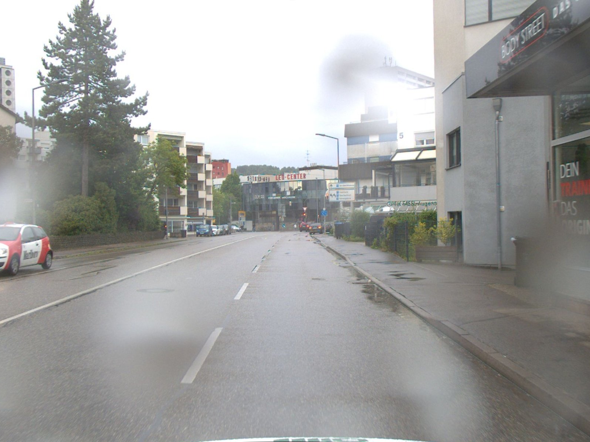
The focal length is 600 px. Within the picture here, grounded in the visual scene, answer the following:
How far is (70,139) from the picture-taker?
1560 inches

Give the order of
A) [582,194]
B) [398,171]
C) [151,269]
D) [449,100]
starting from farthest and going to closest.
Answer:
[398,171] > [449,100] > [151,269] > [582,194]

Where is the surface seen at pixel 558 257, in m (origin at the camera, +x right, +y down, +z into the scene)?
(4.03, 0.53, 9.16)

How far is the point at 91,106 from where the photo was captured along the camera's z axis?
3863cm

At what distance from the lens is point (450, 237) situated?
68.6 feet

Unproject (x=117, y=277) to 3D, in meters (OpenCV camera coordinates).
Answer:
(-4.68, 1.41, 15.61)

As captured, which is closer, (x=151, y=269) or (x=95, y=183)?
(x=151, y=269)

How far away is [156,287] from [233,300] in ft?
8.84

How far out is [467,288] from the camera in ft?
40.4

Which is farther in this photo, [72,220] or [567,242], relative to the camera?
[72,220]

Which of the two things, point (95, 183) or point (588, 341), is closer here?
point (588, 341)

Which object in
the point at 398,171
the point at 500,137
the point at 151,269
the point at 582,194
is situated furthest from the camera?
the point at 398,171

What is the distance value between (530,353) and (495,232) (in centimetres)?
1431

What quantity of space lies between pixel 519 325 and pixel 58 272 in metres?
14.6

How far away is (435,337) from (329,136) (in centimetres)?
4332

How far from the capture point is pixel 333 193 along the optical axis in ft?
166

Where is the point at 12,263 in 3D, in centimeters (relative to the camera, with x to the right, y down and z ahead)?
(-842, 121, 1767)

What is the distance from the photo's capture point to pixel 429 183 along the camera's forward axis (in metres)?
52.2

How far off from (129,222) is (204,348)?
145 ft

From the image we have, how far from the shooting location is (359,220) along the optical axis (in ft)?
149

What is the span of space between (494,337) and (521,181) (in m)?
12.8

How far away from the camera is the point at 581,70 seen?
8242 millimetres

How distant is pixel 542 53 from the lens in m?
7.01
